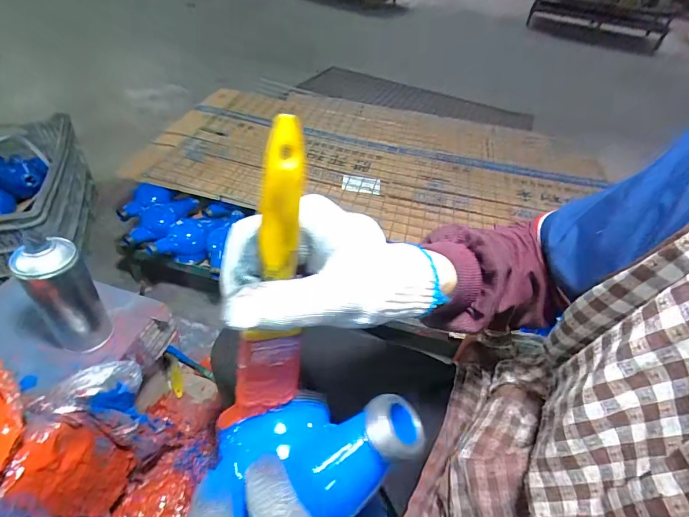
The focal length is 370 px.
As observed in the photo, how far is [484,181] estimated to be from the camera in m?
1.114

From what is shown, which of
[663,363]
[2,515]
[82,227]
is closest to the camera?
[663,363]

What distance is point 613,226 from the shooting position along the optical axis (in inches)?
10.91

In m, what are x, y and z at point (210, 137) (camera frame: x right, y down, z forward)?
(-0.392, -0.355, 1.098)

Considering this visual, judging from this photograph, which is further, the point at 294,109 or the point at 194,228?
the point at 294,109

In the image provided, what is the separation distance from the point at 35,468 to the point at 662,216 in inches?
24.57

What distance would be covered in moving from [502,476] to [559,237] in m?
0.208

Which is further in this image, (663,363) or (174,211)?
(174,211)

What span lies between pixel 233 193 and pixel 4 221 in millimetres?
436

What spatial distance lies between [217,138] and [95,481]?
0.882 m

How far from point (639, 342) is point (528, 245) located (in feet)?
0.467

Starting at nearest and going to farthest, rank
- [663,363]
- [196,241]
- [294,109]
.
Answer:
[663,363]
[196,241]
[294,109]

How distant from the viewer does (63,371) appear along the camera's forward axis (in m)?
0.495

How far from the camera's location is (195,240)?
0.833 metres

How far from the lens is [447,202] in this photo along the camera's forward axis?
1.014 metres

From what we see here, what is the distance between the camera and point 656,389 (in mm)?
209

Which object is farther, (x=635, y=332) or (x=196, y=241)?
(x=196, y=241)

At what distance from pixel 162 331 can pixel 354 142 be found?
2.829 feet

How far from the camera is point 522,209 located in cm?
101.0

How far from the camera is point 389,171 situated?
1.081m

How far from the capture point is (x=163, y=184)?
90.9 cm

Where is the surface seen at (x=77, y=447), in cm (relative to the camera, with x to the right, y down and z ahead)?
(-32.8, 23.2, 46.0)

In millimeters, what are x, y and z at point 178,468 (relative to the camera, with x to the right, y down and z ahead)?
(-286, 361, 645)
